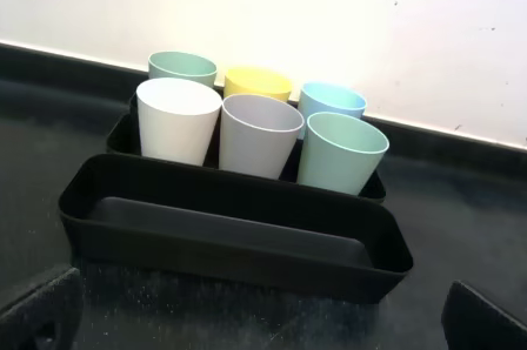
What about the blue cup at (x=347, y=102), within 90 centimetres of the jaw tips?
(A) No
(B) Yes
(B) Yes
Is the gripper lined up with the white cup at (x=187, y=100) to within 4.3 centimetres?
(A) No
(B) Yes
(A) No
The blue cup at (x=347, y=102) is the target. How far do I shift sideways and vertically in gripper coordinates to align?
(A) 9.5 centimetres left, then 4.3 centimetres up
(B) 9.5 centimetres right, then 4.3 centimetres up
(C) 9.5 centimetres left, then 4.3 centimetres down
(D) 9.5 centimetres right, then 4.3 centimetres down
(D) 9.5 centimetres right, then 4.3 centimetres down
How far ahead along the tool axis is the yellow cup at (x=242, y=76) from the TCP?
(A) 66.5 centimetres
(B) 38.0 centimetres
(B) 38.0 centimetres
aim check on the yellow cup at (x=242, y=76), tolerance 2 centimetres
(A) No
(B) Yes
(A) No
